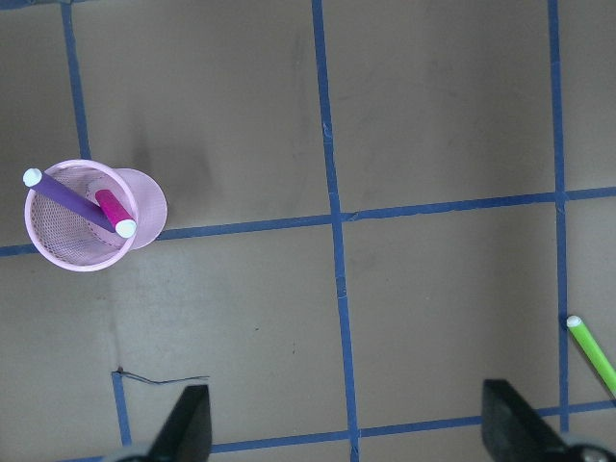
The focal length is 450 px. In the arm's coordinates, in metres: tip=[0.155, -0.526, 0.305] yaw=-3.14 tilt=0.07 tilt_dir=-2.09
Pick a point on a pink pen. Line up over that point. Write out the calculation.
Pink pen: pixel (120, 218)
Where the gripper would land: (312, 271)
Gap right in the image ≈ -0.154 m
Gap up in the image ≈ 0.060 m
Image right, in the arm's axes = (cos(yaw), sin(yaw)) = (cos(-3.14), sin(-3.14)) = (-1.000, -0.002)
Image up, in the arm's axes = (-sin(yaw), cos(yaw)) = (0.002, -1.000)
Move = gap right * image right + gap up * image up = -0.154 * (-1.000, -0.002) + 0.060 * (0.002, -1.000) = (0.154, -0.060) m
New position = tip + move = (0.155, -0.526) + (0.154, -0.060) = (0.309, -0.586) m
Length of the move = sqrt(0.154^2 + (-0.060)^2) = 0.165 m
Lined up already (within 0.02 m)? 0.165 >= 0.02, so no
